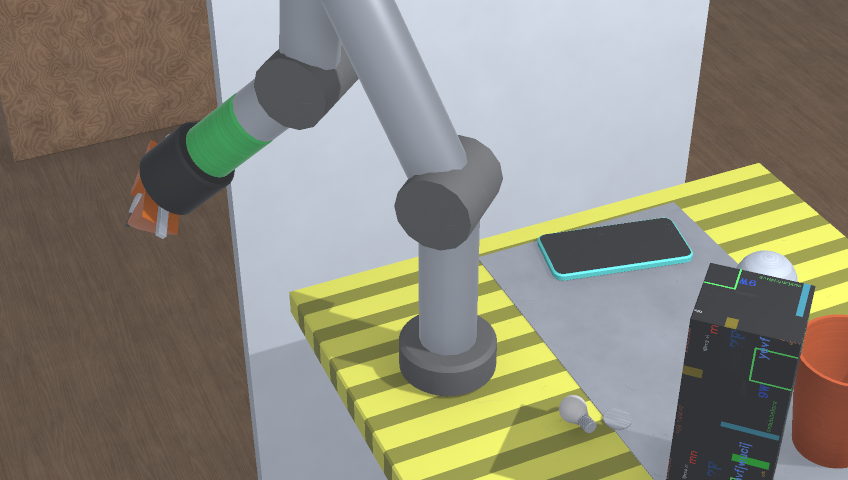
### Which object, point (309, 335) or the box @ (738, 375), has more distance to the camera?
point (309, 335)

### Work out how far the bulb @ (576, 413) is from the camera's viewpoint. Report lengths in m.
1.150m

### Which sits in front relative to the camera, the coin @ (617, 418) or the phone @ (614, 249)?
the coin

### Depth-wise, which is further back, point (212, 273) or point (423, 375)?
point (212, 273)

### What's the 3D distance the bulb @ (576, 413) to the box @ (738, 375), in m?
0.194m

